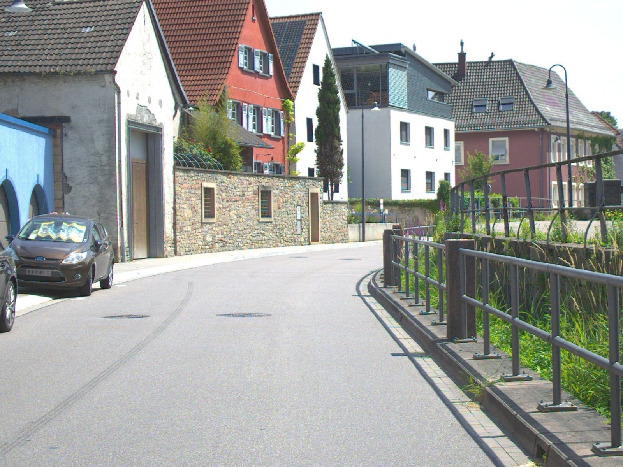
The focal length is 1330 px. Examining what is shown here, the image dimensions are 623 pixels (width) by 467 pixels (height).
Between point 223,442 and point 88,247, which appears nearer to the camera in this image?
point 223,442

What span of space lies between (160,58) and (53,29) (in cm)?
341

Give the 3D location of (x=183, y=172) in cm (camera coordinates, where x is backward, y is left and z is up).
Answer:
(-4401, 421, 198)

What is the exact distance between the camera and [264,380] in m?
12.3

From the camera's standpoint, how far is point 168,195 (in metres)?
43.1

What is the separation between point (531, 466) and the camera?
8.26 metres

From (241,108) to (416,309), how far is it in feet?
104

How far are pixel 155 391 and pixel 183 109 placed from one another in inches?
1295

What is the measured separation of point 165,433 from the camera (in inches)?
365

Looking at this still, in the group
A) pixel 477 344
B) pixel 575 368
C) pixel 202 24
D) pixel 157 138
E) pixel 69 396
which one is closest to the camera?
pixel 575 368

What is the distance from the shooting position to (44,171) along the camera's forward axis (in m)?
36.1

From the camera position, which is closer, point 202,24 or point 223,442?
point 223,442

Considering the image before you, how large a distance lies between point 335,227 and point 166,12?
13808 millimetres

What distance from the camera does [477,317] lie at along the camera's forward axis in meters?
14.5

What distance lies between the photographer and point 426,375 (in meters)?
12.9

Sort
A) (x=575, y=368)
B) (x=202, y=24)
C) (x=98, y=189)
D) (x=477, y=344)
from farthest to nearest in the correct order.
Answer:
(x=202, y=24) > (x=98, y=189) > (x=477, y=344) > (x=575, y=368)

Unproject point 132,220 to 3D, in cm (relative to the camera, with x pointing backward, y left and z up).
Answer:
(-3891, 521, 39)

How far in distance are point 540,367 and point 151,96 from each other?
30.5m

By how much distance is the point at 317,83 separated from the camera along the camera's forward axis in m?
64.5

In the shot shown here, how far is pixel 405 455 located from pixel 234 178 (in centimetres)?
4042

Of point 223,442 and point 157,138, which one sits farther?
point 157,138

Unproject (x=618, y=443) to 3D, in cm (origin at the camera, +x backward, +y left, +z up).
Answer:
(-802, -185, -126)

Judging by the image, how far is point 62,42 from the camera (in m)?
40.0
